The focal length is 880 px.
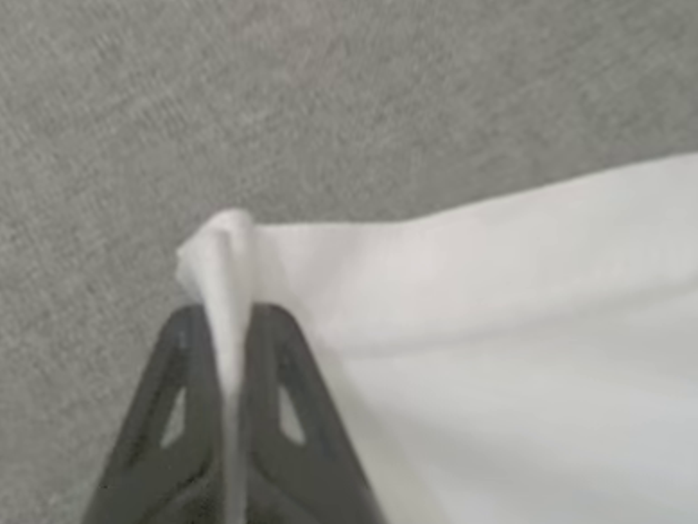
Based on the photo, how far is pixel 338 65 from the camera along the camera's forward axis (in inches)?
5.64

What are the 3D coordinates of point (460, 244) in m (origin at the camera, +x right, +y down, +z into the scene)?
(0.016, -0.003, 0.130)

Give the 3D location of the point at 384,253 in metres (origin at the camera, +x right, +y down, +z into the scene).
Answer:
(0.005, -0.001, 0.129)

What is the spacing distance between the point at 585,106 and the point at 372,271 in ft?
0.142

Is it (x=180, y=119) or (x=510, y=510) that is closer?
(x=510, y=510)

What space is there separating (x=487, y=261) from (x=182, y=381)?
5.5 centimetres

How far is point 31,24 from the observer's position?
14.9cm

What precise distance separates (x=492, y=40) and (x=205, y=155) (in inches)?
1.97

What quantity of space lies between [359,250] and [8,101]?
0.065 meters

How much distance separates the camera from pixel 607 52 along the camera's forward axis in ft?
0.474

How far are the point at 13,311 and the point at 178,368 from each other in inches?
1.87

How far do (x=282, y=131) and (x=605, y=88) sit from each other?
50 millimetres

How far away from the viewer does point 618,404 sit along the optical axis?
0.392 feet

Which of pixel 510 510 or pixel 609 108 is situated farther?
pixel 609 108

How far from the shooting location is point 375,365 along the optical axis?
0.122 meters

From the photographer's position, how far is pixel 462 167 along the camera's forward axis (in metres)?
0.136

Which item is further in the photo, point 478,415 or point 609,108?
point 609,108

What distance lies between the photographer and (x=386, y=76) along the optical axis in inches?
5.61

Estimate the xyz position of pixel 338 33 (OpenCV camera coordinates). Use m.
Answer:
(-0.002, -0.038, 0.146)

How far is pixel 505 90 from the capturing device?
0.465ft

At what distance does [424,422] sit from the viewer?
119 millimetres
